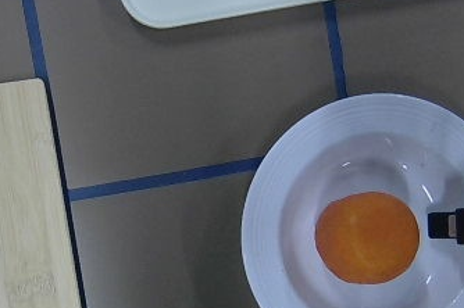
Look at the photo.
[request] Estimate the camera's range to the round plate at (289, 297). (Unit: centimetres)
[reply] From the viewpoint of this photo, the round plate at (289, 297) is 50.8 centimetres away.
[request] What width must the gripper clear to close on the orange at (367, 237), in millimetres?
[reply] To fit around the orange at (367, 237), the fingers should spread 76 millimetres.
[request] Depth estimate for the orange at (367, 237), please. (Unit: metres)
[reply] The orange at (367, 237) is at a depth of 0.464 metres.
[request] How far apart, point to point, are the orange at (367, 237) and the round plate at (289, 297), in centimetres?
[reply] The estimated distance from the round plate at (289, 297) to the orange at (367, 237) is 8.0 centimetres.
